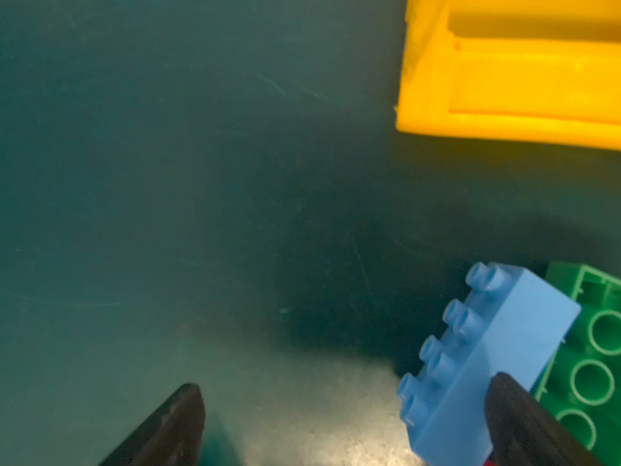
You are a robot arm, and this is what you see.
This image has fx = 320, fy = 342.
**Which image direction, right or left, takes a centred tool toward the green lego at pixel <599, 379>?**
right

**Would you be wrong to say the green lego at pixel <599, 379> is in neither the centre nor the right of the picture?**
yes

